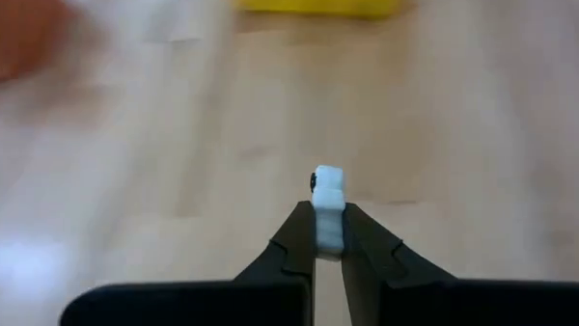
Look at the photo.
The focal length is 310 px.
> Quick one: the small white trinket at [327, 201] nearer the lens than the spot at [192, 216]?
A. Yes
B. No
A. Yes
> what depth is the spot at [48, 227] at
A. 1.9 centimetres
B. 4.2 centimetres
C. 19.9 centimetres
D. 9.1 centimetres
C. 19.9 centimetres
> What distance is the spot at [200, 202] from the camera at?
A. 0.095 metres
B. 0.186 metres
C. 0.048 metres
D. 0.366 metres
B. 0.186 metres
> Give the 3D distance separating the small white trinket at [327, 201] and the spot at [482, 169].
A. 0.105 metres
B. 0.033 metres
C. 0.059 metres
A. 0.105 metres
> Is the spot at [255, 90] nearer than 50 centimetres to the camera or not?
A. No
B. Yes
B. Yes
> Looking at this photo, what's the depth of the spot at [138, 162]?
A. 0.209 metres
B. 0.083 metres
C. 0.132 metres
A. 0.209 metres
